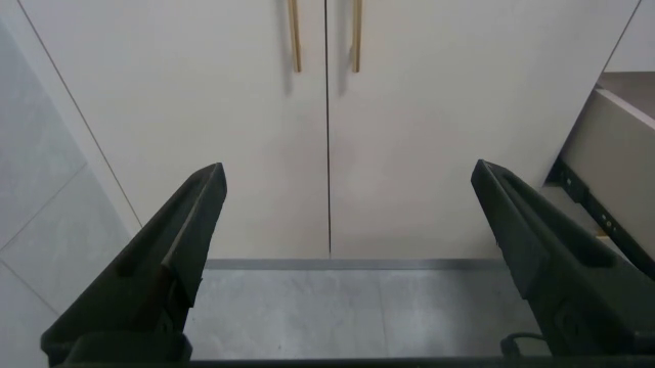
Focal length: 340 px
**Could you estimate how far pixel column 324, row 179 is from the camera? (in centimetres) Tell me briefly.**
Approximately 62 centimetres.

**whats closer to the camera pixel column 213, row 85 or pixel column 88, row 257
Tell me briefly.**
Should be pixel column 213, row 85.

**depth of pixel column 569, row 183
(in centimetres) Tell me briefly.**
It's roughly 58 centimetres from the lens.

